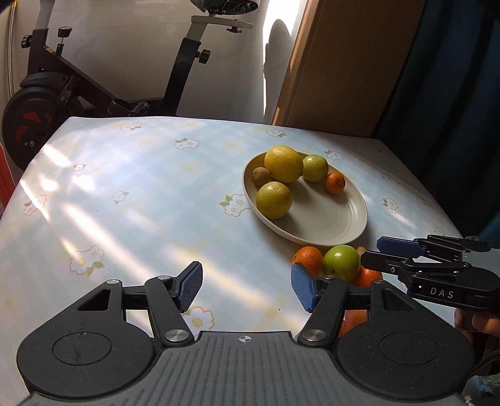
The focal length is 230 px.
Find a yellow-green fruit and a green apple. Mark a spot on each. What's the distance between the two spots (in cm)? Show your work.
Yellow-green fruit: pixel (283, 162), depth ≈ 32.7 cm
Green apple: pixel (341, 261), depth ≈ 23.9 cm
Offset across the image ≈ 13.5 cm
Depth offset = 32.7 − 23.9 = 8.8 cm
Total distance = √(offset across the image² + depth offset²) = √(13.5² + 8.8²) = 16.1 cm
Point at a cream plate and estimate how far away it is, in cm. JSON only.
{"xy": [320, 217], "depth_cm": 33.0}
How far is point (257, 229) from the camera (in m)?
0.296
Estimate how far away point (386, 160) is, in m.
0.540
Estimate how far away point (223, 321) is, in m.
0.209
